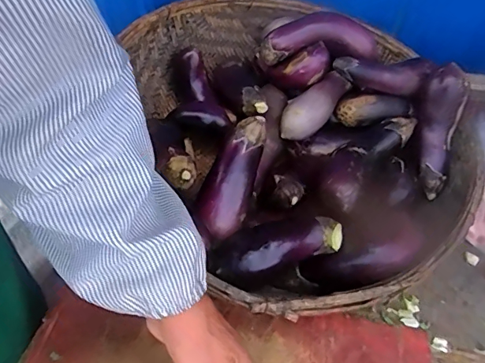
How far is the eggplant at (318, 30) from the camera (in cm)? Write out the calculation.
Opposite edges: (258, 50), (377, 43)
True size ≈ 18.0 cm
Size in the image = sqrt((377 - 258)^2 + (50 - 43)^2) = 119 px
Focal length ≈ 460 px
Depth = focal length * true size / size in the image = 460 * 18.0 / 119 = 69.6 cm
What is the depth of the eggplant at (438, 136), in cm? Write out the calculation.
Opposite edges: (457, 65), (423, 192)
True size ≈ 18.2 cm
Size in the image = sqrt((457 - 423)^2 + (192 - 65)^2) = 131 px
Depth = focal length * true size / size in the image = 460 * 18.2 / 131 = 63.9 cm
